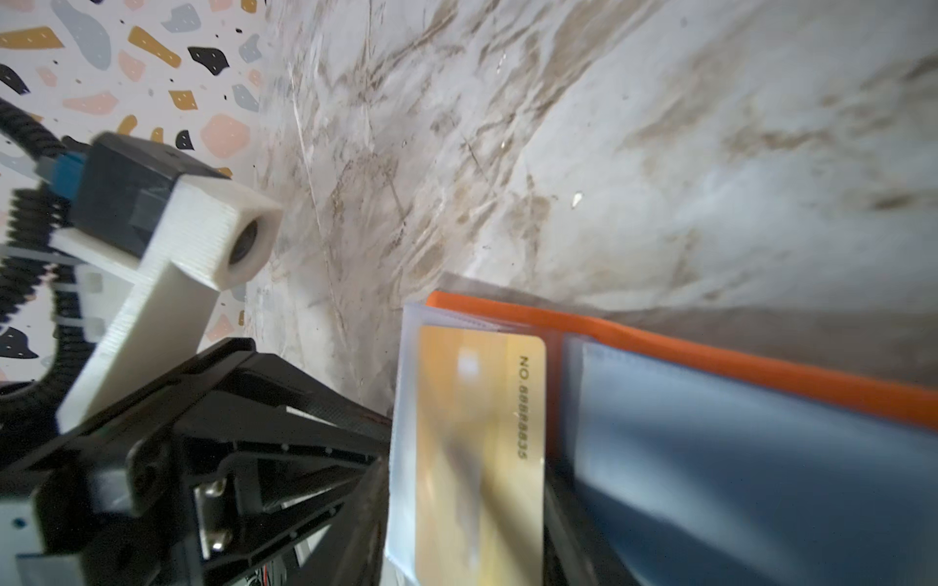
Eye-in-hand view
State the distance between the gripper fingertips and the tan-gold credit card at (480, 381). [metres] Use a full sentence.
The gap from the gripper tips to the tan-gold credit card at (480, 381) is around 0.026 m.
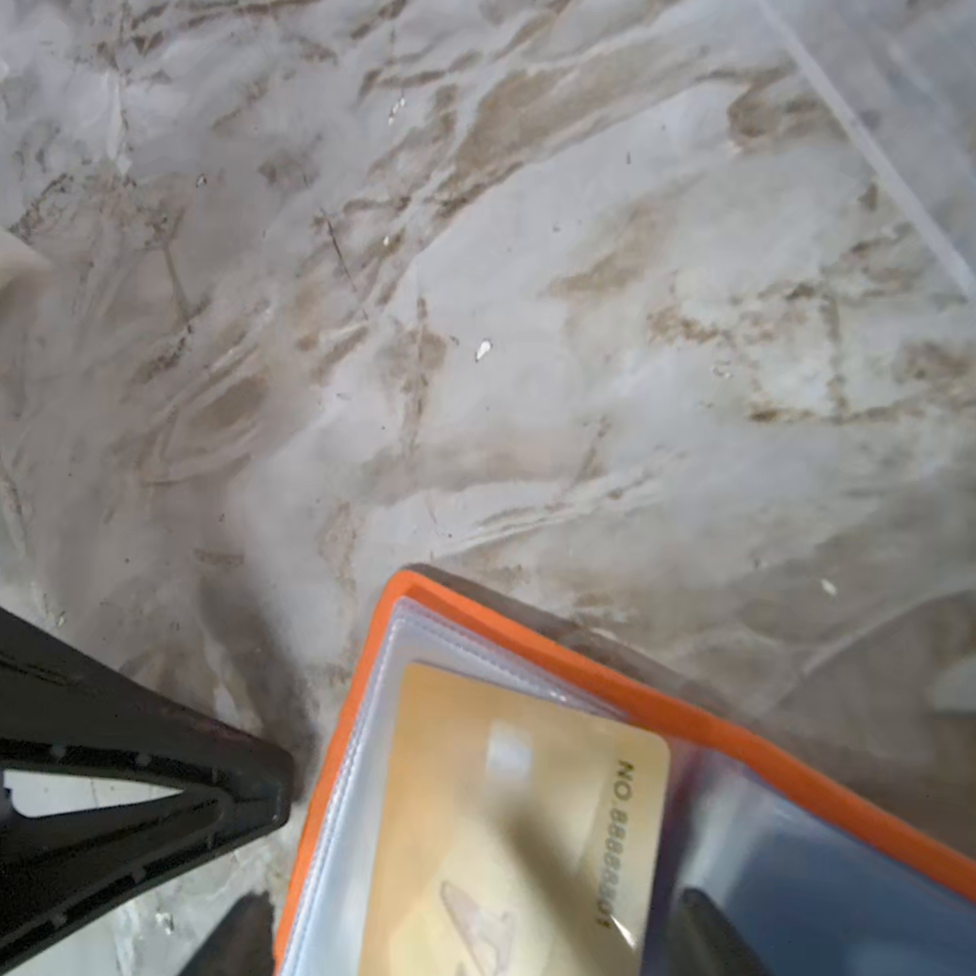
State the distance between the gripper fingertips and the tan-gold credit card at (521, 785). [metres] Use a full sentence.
The gap from the gripper tips to the tan-gold credit card at (521, 785) is around 0.026 m.
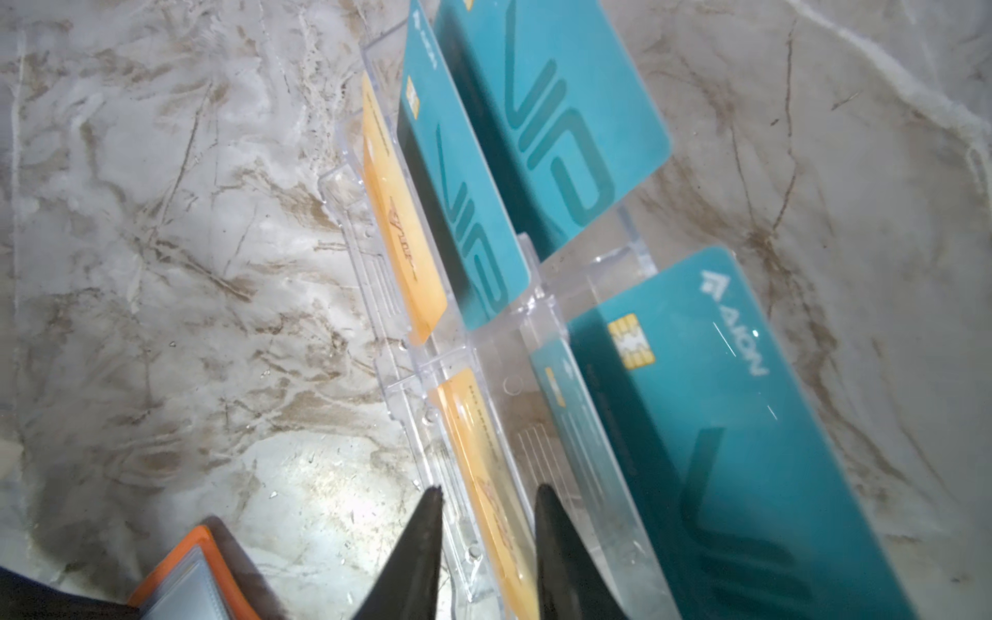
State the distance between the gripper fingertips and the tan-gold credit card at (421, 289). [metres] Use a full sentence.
The gap from the gripper tips to the tan-gold credit card at (421, 289) is around 0.072 m.
